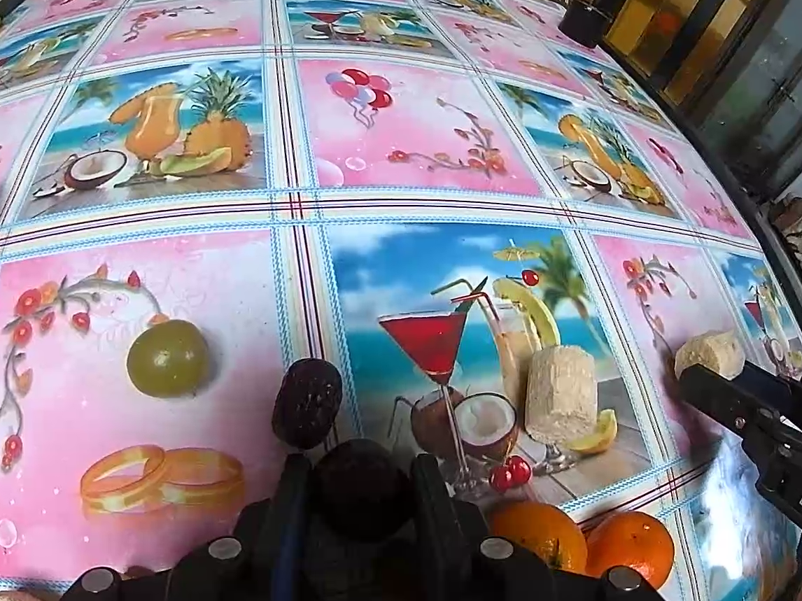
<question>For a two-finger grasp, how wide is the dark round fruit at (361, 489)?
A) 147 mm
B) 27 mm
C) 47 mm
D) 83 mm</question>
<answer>B</answer>
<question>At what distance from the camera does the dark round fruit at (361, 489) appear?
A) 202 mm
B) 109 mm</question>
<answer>B</answer>
